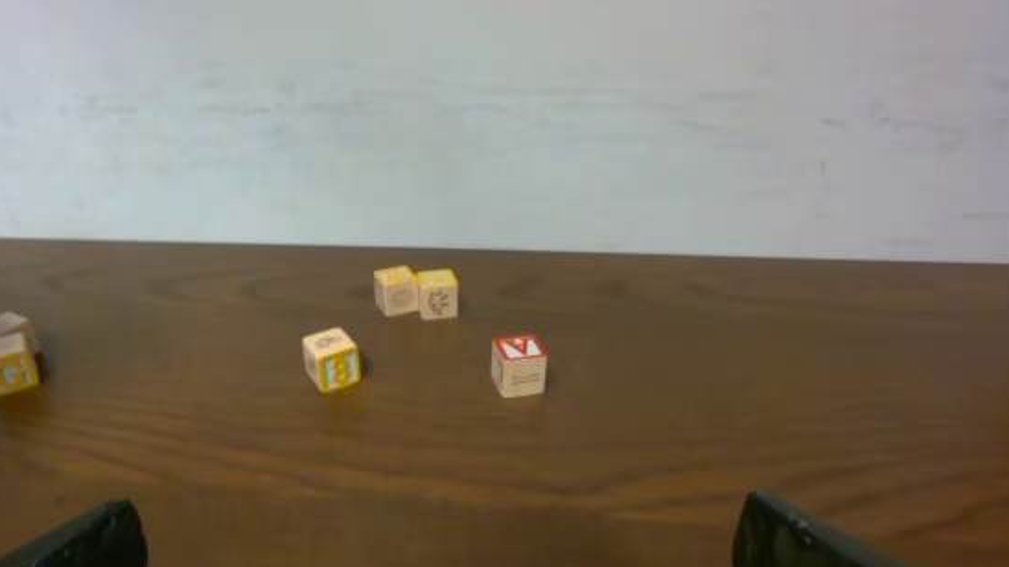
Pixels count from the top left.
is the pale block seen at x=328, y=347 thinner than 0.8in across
No
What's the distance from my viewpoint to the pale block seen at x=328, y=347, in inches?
Maybe 15.7in.
